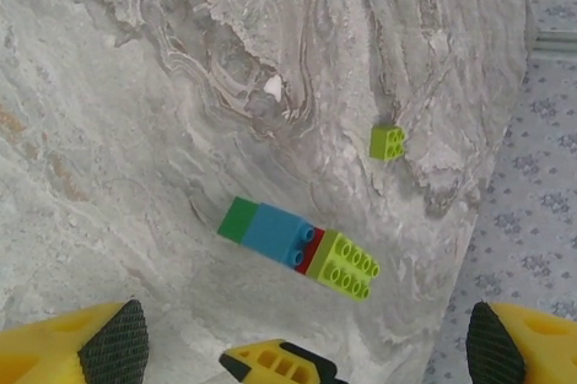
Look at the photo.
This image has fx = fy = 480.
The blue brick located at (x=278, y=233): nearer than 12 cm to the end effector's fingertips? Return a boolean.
False

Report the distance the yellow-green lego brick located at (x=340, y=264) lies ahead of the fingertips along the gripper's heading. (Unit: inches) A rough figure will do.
7 in.

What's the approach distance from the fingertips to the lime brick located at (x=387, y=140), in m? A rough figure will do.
0.38 m.

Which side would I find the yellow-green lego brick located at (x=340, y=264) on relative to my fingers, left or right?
Right.

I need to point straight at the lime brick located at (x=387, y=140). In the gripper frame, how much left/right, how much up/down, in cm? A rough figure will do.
Right by 8 cm, down by 13 cm.

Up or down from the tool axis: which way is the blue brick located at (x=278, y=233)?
Down.

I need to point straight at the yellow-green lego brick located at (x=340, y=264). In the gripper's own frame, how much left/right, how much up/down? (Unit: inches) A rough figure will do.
Right by 1 in, down by 5 in.

